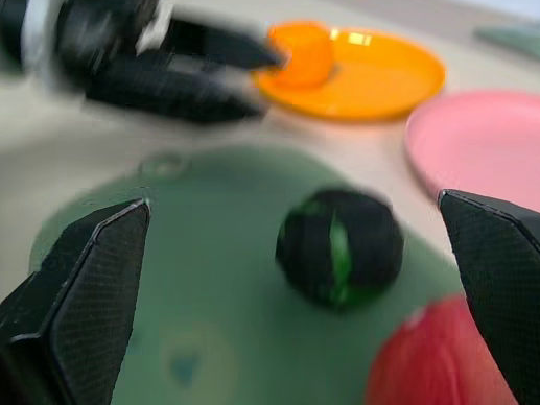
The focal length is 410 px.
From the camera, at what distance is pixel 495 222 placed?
0.264ft

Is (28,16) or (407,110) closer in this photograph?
(28,16)

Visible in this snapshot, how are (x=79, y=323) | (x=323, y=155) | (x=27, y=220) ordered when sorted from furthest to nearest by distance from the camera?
1. (x=323, y=155)
2. (x=27, y=220)
3. (x=79, y=323)

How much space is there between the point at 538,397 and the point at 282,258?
144 mm

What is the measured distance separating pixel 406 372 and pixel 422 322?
0.059 feet

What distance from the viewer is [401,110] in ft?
1.193

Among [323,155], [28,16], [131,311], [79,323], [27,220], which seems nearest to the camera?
[79,323]

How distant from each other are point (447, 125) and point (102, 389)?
1.140ft

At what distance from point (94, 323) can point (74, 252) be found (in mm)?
12

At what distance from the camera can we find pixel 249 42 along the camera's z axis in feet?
0.791

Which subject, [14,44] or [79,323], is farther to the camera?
[14,44]

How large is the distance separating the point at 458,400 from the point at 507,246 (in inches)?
2.64

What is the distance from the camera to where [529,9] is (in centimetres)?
60.1

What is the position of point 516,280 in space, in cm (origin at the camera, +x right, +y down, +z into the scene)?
(4.3, 1.4, 7.4)

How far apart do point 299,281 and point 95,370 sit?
0.146 metres

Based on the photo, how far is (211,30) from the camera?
240 millimetres

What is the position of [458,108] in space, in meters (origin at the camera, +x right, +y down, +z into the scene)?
(0.166, -0.084, 0.367)

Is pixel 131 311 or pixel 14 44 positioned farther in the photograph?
pixel 14 44

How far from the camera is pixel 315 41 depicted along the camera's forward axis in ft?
1.305

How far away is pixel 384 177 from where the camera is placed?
304 mm

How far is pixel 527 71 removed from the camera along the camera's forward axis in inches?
17.85

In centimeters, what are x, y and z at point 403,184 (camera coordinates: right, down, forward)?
(9.6, -1.3, 29.9)

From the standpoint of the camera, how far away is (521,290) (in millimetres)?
73
